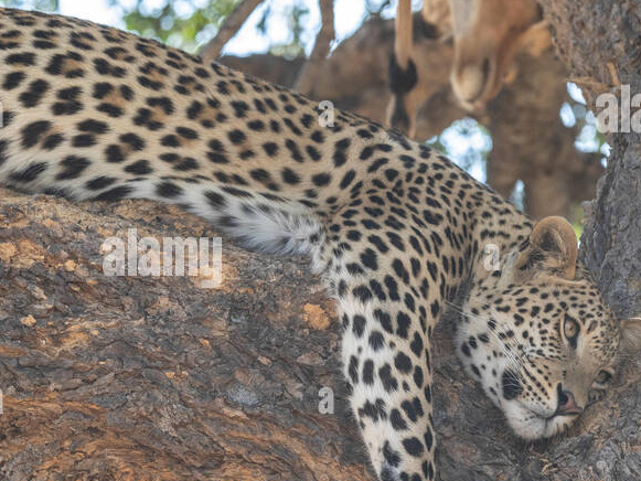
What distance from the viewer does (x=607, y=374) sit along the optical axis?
5461mm

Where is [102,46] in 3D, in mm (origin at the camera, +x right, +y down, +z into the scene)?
(-878, -781, 5819)

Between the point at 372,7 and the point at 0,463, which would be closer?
the point at 0,463

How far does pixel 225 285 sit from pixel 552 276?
62.2 inches

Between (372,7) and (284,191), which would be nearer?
(284,191)

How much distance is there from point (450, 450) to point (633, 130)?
158cm

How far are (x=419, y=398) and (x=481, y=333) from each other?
0.88 metres

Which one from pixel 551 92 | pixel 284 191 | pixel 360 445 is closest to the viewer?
pixel 360 445

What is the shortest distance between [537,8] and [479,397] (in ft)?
11.9

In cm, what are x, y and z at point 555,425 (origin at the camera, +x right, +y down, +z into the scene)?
(80, 64, 506)

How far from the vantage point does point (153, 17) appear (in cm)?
975

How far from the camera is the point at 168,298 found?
4825 mm

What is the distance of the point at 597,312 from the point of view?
5.56 meters

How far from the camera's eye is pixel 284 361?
4.92m

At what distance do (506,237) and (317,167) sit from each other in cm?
89

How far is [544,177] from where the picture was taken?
32.3 feet

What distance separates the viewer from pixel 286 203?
5630mm

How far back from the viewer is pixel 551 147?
32.1 ft

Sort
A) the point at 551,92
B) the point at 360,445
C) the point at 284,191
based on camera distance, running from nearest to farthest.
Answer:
1. the point at 360,445
2. the point at 284,191
3. the point at 551,92

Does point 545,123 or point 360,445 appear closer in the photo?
point 360,445

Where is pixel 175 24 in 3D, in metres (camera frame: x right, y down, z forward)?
(-0.99, -1.47, 9.92)

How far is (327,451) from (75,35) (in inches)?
80.4

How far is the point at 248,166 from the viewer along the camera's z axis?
5727 mm
